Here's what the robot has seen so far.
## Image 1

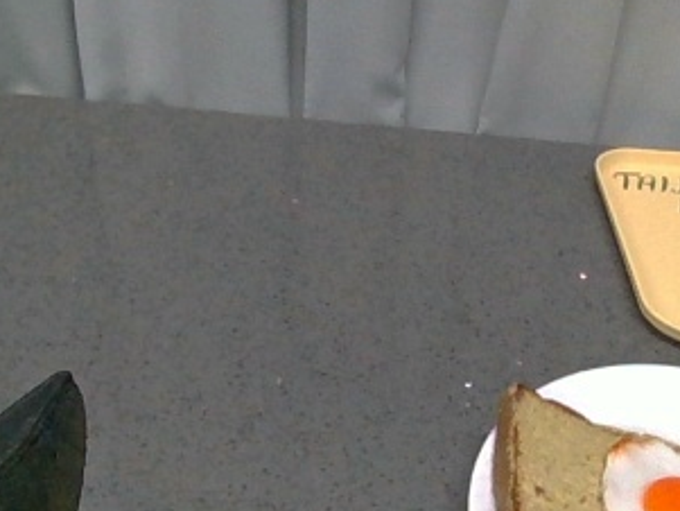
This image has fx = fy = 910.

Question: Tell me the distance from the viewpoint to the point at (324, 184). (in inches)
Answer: 26.2

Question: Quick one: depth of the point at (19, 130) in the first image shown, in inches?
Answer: 28.3

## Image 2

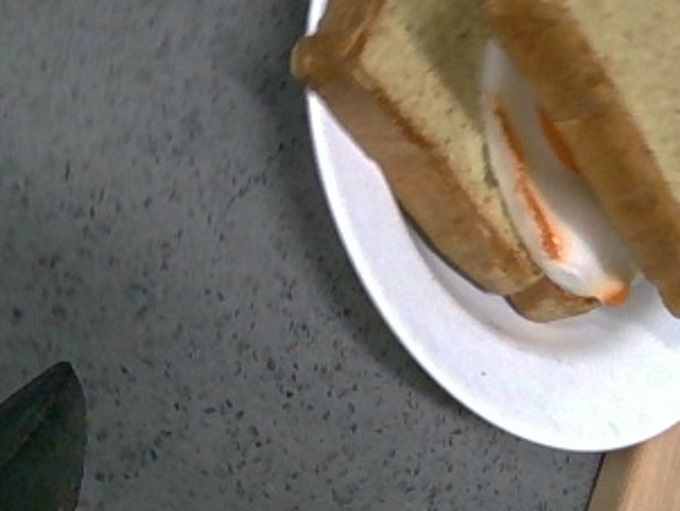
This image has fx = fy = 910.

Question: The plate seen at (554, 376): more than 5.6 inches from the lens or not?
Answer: Yes

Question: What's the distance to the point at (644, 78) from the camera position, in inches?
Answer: 9.4

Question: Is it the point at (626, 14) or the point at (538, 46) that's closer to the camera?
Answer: point at (538, 46)

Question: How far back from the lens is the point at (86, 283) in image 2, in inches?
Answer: 8.7

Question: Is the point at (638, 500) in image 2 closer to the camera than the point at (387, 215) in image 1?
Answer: Yes

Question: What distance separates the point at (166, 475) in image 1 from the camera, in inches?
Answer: 16.8

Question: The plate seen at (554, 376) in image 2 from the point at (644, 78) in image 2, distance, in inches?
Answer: 3.6

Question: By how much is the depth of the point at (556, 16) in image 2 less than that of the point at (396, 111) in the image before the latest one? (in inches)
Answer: 21.2

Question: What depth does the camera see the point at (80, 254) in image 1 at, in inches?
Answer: 22.8

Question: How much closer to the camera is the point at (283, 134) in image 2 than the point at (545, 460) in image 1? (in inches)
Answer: 5.1

